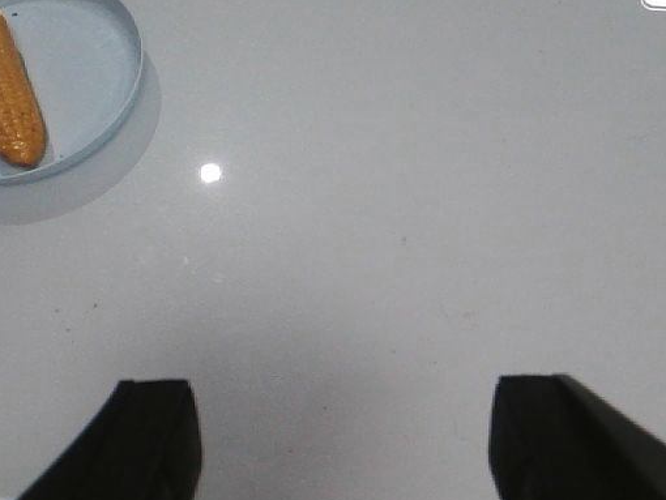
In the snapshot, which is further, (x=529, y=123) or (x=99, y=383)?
(x=529, y=123)

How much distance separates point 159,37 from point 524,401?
461 mm

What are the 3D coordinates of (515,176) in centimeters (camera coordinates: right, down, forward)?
(12.4, -5.0, 43.9)

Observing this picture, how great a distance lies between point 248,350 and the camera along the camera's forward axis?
0.392 meters

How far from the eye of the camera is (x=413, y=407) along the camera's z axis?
14.84 inches

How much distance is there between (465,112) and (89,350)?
0.298 metres

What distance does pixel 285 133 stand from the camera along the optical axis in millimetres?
454

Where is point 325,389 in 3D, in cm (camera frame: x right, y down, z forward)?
(-0.4, 8.3, 38.1)

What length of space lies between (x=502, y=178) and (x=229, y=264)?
19.2cm

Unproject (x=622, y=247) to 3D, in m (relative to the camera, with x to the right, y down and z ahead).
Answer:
(0.186, -0.002, 0.418)

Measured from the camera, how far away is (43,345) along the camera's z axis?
1.292 feet

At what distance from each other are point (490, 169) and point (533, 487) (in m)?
0.371

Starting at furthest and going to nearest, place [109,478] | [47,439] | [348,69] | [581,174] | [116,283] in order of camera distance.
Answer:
[348,69] > [581,174] > [116,283] > [47,439] > [109,478]

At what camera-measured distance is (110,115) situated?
1.513 ft

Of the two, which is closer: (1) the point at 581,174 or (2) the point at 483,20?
(1) the point at 581,174

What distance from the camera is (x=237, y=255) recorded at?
417mm

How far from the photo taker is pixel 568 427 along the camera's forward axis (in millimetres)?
95

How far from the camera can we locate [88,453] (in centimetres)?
9.0

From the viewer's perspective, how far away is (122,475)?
86 millimetres

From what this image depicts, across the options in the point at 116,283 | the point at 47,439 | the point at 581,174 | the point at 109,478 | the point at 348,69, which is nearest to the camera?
the point at 109,478

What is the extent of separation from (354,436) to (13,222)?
26.3 cm

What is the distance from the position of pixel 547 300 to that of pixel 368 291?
0.111m

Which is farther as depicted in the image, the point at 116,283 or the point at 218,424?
the point at 116,283
